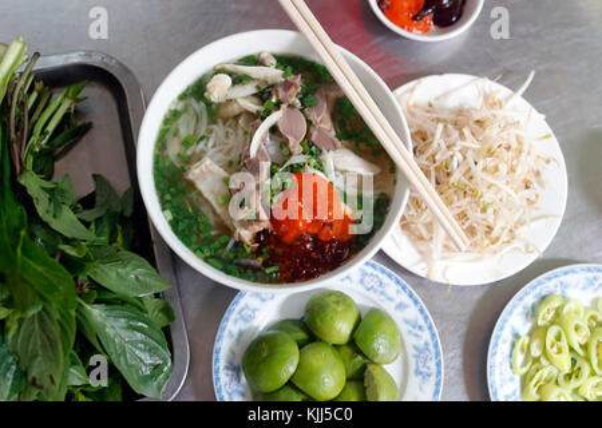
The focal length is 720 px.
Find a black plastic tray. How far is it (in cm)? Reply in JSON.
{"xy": [117, 163], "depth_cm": 58.7}
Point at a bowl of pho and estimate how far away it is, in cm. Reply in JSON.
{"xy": [268, 163], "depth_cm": 51.5}
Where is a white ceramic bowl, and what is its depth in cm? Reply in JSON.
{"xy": [233, 54], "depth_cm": 53.6}
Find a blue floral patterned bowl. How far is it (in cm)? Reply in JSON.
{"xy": [365, 294], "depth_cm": 57.2}
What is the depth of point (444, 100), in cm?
59.5
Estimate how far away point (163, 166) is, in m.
0.530
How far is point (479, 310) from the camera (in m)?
0.598
